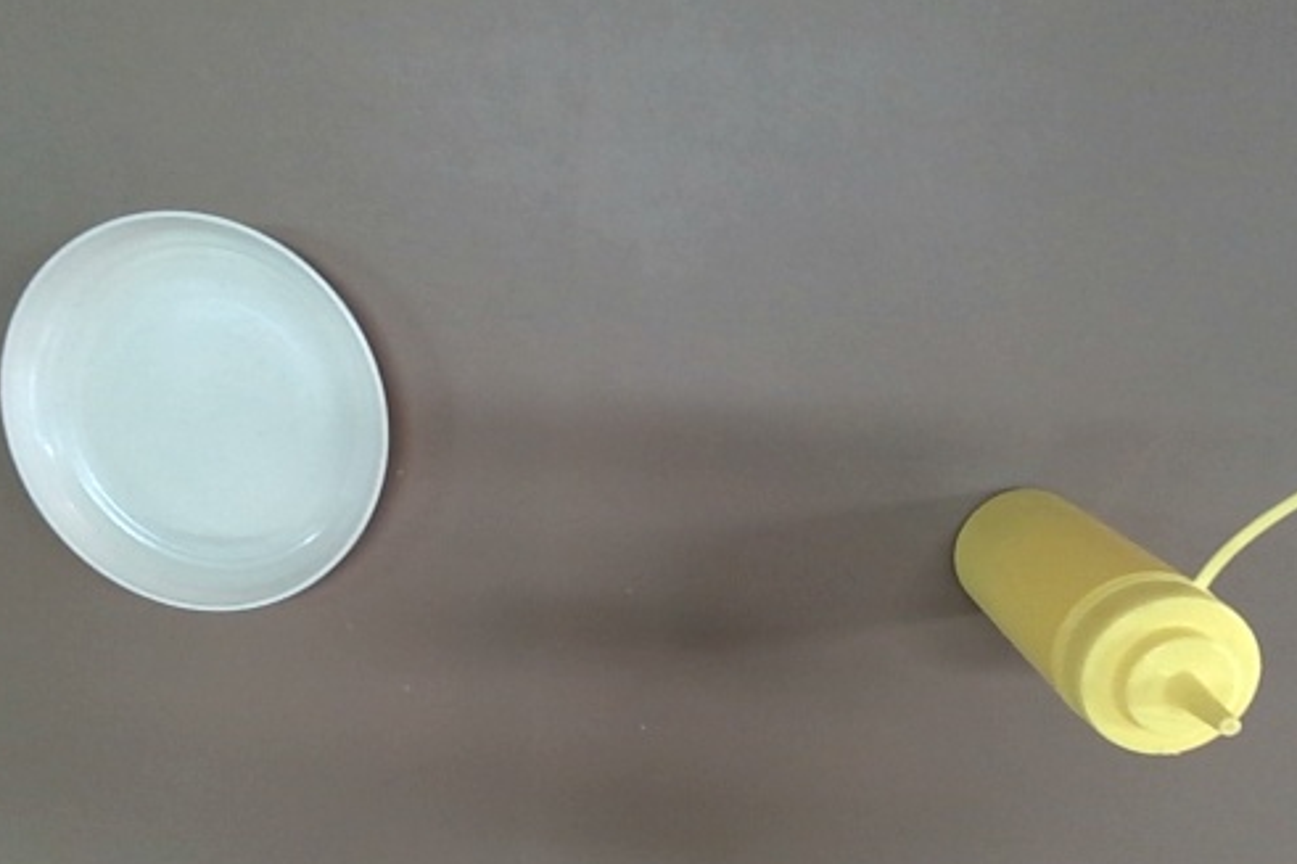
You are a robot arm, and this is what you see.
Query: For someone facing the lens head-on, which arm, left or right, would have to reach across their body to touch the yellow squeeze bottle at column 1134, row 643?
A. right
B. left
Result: A
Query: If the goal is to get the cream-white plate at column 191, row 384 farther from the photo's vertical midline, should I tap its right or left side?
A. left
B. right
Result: B
